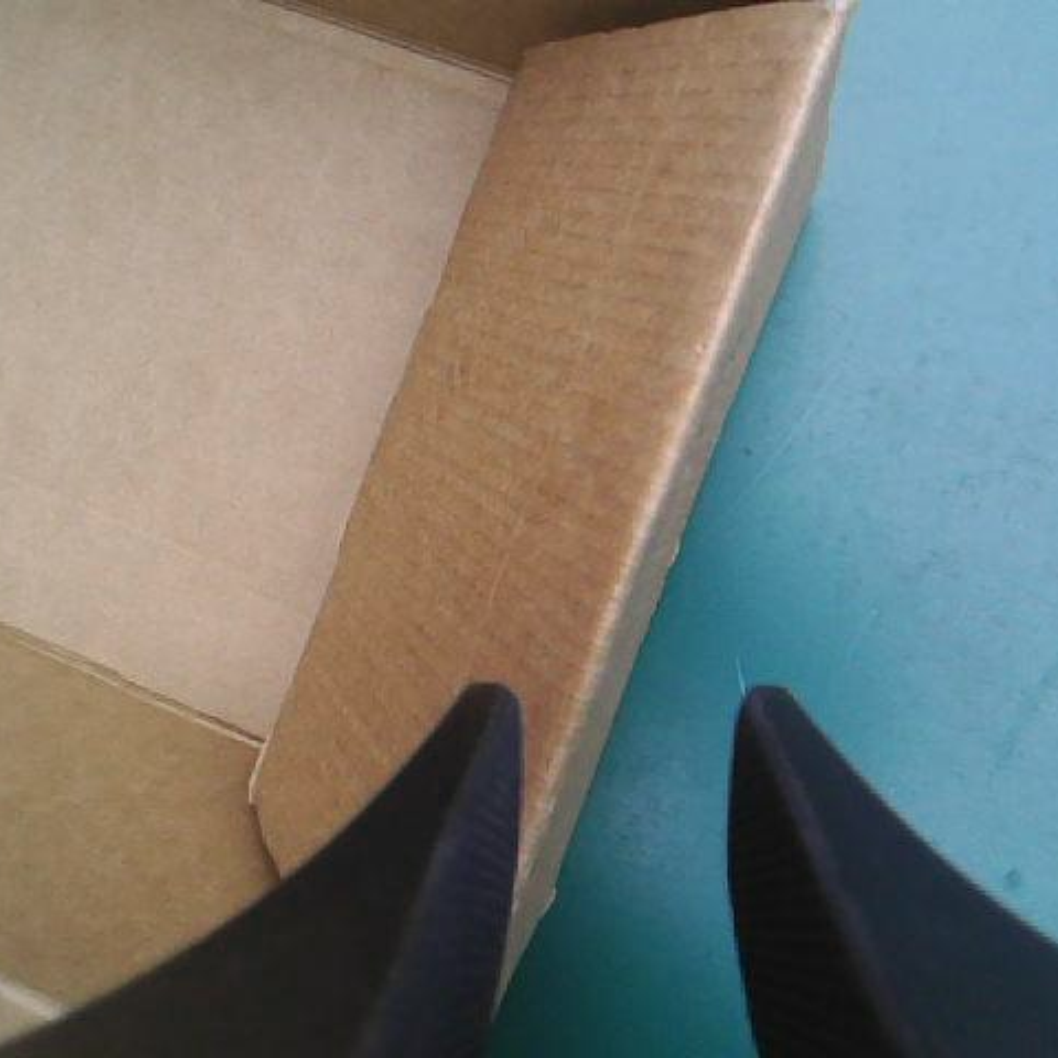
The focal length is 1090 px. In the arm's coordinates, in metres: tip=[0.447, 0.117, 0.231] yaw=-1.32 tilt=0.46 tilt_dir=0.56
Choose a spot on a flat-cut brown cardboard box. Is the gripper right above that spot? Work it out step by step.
Flat-cut brown cardboard box: at (230, 236)
Where the gripper would land: (703, 657)
Gap right in the picture ≈ -0.123 m
Gap up in the picture ≈ 0.104 m
Picture right, in the arm's axes = (cos(yaw), sin(yaw)) = (cos(-1.32), sin(-1.32)) = (0.248, -0.969)
Picture up, in the arm's axes = (-sin(yaw), cos(yaw)) = (0.969, 0.248)
Move = gap right × picture right + gap up × picture up = -0.123 × (0.248, -0.969) + 0.104 × (0.969, 0.248) = (0.070, 0.145) m
Goal = tip + move = (0.447, 0.117) + (0.070, 0.145) = (0.517, 0.262) m
Length of the move = √(0.070² + 0.145²) = 0.161 m
Lined up (within 0.02 m)? 0.161 ≥ 0.02, so no
